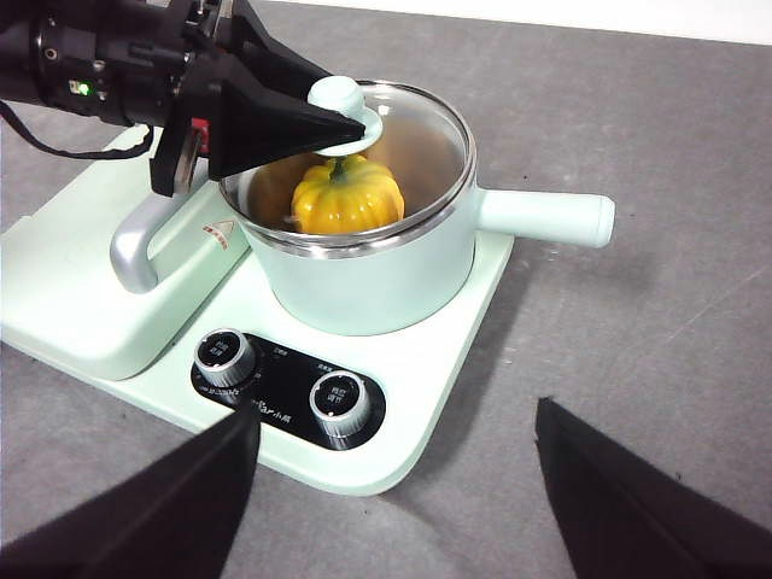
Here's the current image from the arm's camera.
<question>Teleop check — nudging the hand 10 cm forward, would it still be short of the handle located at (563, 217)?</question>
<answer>Yes</answer>
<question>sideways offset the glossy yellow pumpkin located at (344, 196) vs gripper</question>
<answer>Best guess: 3.6 cm to the left.</answer>
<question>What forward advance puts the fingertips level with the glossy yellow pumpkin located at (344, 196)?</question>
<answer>About 26.7 cm, forward only.</answer>
